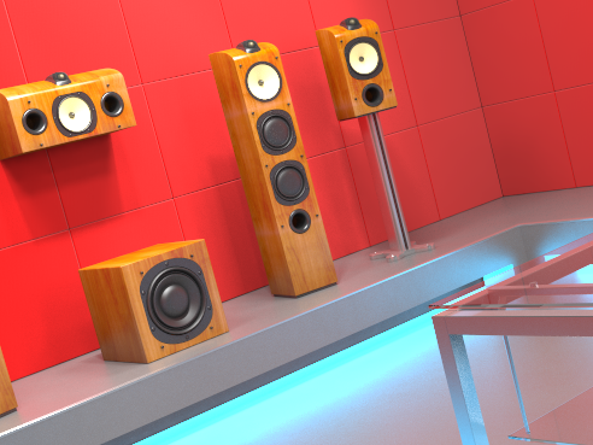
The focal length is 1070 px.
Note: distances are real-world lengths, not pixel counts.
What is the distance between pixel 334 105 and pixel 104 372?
164 centimetres

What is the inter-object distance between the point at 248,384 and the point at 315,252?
63cm

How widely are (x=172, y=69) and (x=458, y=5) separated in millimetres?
1834

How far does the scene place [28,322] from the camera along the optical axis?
13.7ft

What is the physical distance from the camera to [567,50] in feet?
17.2

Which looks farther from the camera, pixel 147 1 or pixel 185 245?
pixel 147 1

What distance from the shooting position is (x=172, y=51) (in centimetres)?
464

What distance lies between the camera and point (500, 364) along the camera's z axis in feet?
11.6

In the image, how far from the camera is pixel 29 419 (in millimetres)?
3392

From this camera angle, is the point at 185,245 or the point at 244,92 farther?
the point at 244,92

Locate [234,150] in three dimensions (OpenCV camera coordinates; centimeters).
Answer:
(-26, -30, 444)

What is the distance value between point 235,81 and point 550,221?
1477 millimetres

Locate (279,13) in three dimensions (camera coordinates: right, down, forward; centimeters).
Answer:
(-8, -97, 500)

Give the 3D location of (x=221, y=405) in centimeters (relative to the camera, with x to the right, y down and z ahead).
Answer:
(-28, 68, 395)

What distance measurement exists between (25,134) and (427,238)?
1.97 meters

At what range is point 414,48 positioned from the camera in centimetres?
550

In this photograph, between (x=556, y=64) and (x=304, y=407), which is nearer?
(x=304, y=407)

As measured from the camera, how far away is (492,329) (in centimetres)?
131

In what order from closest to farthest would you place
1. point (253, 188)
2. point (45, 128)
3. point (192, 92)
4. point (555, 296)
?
point (555, 296) < point (45, 128) < point (253, 188) < point (192, 92)

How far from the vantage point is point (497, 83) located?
564cm

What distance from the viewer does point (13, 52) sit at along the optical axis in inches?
166

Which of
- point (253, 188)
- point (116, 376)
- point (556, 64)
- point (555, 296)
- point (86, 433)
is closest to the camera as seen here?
point (555, 296)

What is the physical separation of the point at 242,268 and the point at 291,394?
1.04 meters
